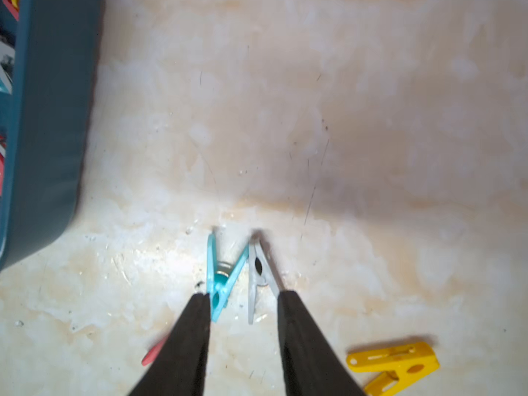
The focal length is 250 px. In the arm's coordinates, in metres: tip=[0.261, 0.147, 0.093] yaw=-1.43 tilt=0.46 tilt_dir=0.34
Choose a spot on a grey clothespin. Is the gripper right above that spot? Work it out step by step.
Grey clothespin: at (261, 275)
Spot straight below the gripper: (257, 250)
Gap right in the image ≈ 0.004 m
Gap up in the image ≈ -0.018 m
Image right, in the arm's axes = (cos(yaw), sin(yaw)) = (cos(-1.43), sin(-1.43)) = (0.140, -0.990)
Image up, in the arm's axes = (-sin(yaw), cos(yaw)) = (0.990, 0.140)
Move = gap right × image right + gap up × image up = 0.004 × (0.140, -0.990) + (-0.018) × (0.990, 0.140) = (-0.017, -0.006) m
Goal = tip + move = (0.261, 0.147) + (-0.017, -0.006) = (0.244, 0.141) m
Length of the move = √((-0.017)² + (-0.006)²) = 0.018 m
Lined up (within 0.02 m)? 0.018 < 0.02, so yes
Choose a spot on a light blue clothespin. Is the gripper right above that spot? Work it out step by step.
Light blue clothespin: at (222, 278)
Spot straight below the gripper: (257, 250)
Gap right in the image ≈ -0.025 m
Gap up in the image ≈ -0.020 m
Image right, in the arm's axes = (cos(yaw), sin(yaw)) = (cos(-1.43), sin(-1.43)) = (0.140, -0.990)
Image up, in the arm's axes = (-sin(yaw), cos(yaw)) = (0.990, 0.140)
Move = gap right × image right + gap up × image up = -0.025 × (0.140, -0.990) + (-0.020) × (0.990, 0.140) = (-0.023, 0.022) m
Goal = tip + move = (0.261, 0.147) + (-0.023, 0.022) = (0.238, 0.169) m
Length of the move = √((-0.023)² + 0.022²) = 0.032 m
Lined up (within 0.02 m)? 0.032 ≥ 0.02, so no
